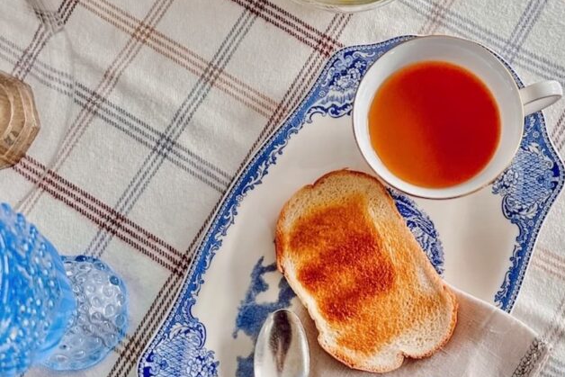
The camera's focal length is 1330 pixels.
Q: Camera-to-surface at (174, 336) range (centimeters)? Reply in plain English.
A: From the lens, the surface at (174, 336) is about 74.6 centimeters away.
Q: How far off is the white ceramic teacup from whoever took this picture (centimeters)? Reply in plain English.
A: From the lens, the white ceramic teacup is about 75.2 centimeters away.
Q: i need the depth for the toasted bread slice
Use centimeters. Reply in plain English.
A: The distance from the camera to the toasted bread slice is 75.1 centimeters.
Q: Need depth of the blue and white transferware platter located at (256, 289) from the camera. Use centimeters. Reply in plain English.
A: The camera's distance to the blue and white transferware platter located at (256, 289) comes out to 75.7 centimeters.
Q: What's the length of the vector from the white ceramic teacup located at (476, 67) to the toasted bread slice located at (362, 274) (centimeters)? Reply in plain English.
A: Taking depth into account, the white ceramic teacup located at (476, 67) and the toasted bread slice located at (362, 274) are 13.4 centimeters apart.
Q: What distance separates the surface at (381, 13) from the camera (centimeters)? Reply in plain English.
A: From the lens, the surface at (381, 13) is about 79.7 centimeters away.
Q: is the camera less than 50 centimeters away from the surface at (470, 132)
A: no
Q: What's the distance between the blue and white transferware platter located at (256, 289) and the surface at (289, 221) (centimeters)? Reply in plain English.
A: The blue and white transferware platter located at (256, 289) and the surface at (289, 221) sit about 4.3 centimeters from each other.
